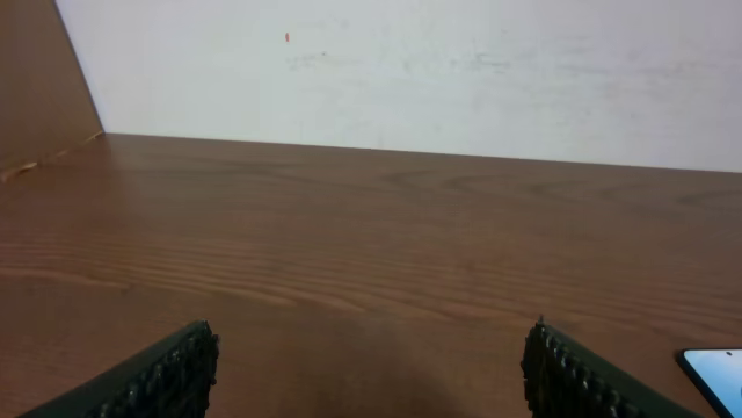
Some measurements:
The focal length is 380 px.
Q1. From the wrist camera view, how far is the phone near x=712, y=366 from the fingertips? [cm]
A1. That's about 31.6 centimetres.

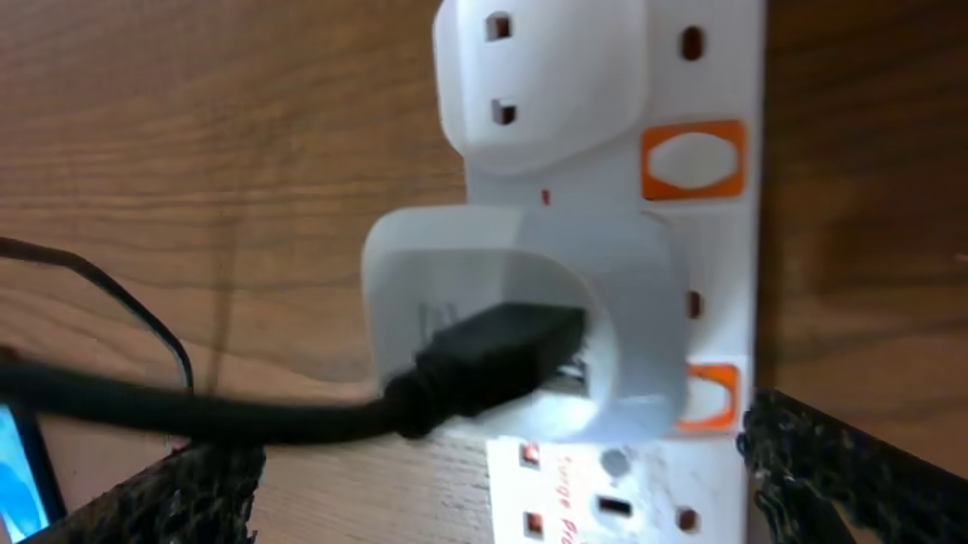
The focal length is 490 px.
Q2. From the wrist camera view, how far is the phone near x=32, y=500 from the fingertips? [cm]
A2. That's about 38.1 centimetres.

